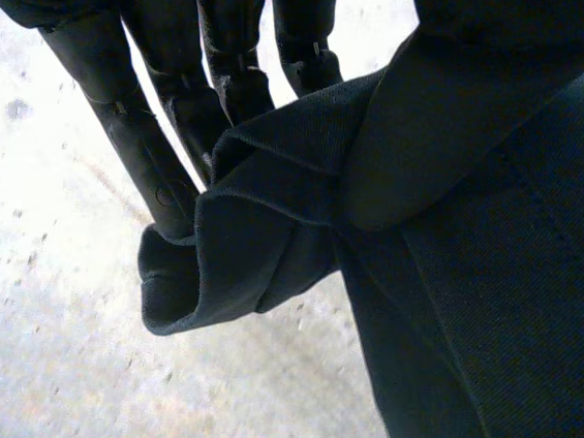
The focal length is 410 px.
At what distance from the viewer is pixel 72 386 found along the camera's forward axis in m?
0.550

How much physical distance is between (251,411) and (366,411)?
0.167m

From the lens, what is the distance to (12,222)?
0.642 m

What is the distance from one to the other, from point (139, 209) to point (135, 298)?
154 millimetres

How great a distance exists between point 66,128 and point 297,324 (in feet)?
1.784

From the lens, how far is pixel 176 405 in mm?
557

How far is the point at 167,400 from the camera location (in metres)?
0.559

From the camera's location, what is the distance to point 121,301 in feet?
2.002

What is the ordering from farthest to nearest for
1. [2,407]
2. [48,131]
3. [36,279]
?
[48,131] → [36,279] → [2,407]

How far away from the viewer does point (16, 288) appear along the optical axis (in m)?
0.597

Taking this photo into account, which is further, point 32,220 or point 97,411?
point 32,220

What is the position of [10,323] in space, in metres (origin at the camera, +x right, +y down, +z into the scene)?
(-0.407, 0.152, 0.575)

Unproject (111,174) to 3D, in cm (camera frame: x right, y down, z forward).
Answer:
(-31.6, -7.9, 70.4)

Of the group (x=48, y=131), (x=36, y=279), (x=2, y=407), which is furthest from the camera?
(x=48, y=131)

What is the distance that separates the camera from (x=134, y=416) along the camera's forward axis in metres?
0.544

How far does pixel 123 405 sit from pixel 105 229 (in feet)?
0.894

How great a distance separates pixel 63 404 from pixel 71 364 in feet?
0.172

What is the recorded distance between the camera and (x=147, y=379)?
56.7 cm

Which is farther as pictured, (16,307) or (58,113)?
(58,113)

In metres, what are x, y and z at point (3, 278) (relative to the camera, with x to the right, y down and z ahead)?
(-0.436, 0.090, 0.602)

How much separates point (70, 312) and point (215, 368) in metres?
0.231

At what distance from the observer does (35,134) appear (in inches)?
28.32
